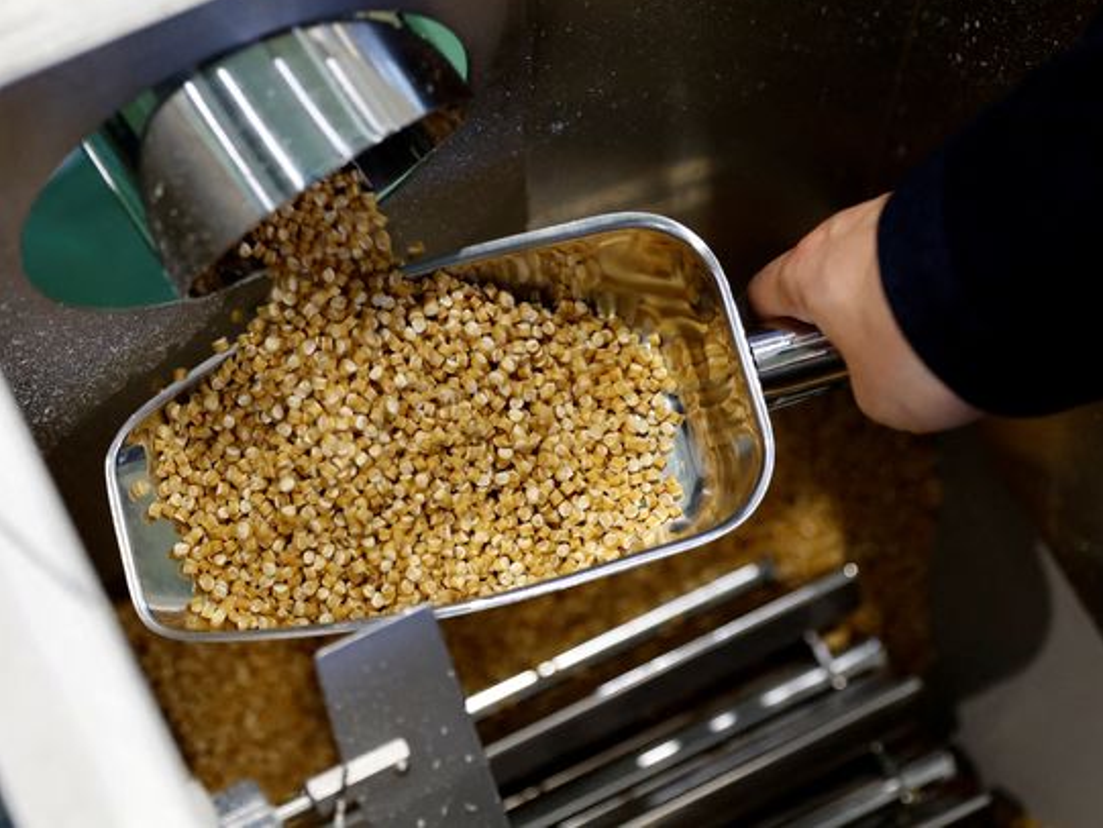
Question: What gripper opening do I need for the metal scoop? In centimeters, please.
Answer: 12.0cm.

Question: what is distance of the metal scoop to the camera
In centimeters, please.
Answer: 87.6cm.

